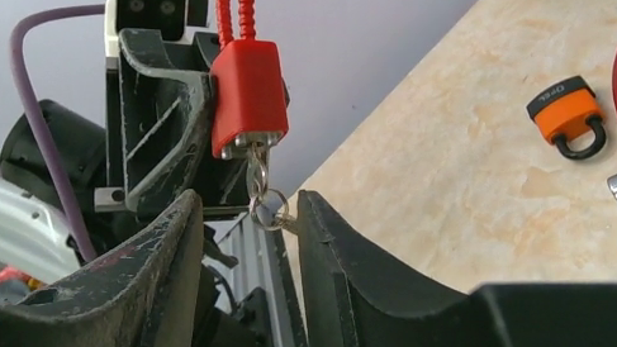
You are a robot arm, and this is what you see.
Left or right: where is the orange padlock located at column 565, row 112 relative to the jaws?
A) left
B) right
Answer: B
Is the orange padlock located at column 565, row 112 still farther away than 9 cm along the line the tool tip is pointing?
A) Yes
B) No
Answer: A
